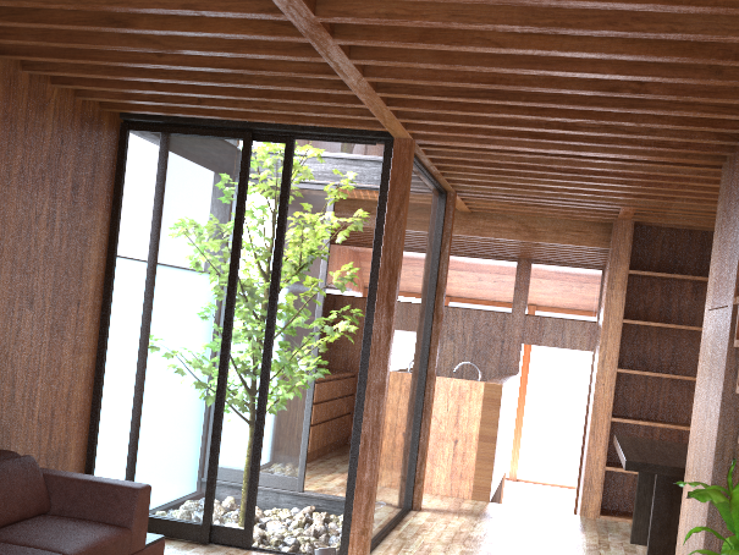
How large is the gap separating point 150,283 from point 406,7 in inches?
116

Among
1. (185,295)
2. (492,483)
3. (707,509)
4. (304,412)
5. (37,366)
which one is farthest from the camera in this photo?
(492,483)

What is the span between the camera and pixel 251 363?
5922 millimetres

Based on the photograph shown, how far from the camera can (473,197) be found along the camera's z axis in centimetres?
800

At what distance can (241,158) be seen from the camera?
19.5 ft

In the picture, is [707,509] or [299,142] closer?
[707,509]

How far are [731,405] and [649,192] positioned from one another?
8.22 feet

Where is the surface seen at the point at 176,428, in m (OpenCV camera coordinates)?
(-1.07, 0.84, 5.93)

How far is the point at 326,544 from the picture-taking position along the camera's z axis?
265 inches

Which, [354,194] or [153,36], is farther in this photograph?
[354,194]

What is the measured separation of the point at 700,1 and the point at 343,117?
269 cm

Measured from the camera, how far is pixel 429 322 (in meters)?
7.73

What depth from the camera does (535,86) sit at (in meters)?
4.27

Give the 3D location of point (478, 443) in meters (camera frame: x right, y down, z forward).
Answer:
(0.86, 1.31, 8.51)

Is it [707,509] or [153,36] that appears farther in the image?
[707,509]

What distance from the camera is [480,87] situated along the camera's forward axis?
4.36m

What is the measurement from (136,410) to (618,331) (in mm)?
3991

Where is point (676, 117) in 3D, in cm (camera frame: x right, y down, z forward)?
(130, -67, 471)

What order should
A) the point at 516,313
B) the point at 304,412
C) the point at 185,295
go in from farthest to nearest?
the point at 516,313 → the point at 304,412 → the point at 185,295

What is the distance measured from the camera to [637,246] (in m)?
8.73

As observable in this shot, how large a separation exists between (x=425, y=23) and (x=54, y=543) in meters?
2.44

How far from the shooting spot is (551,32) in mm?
3481

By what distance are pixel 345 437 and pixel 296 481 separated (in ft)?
9.94
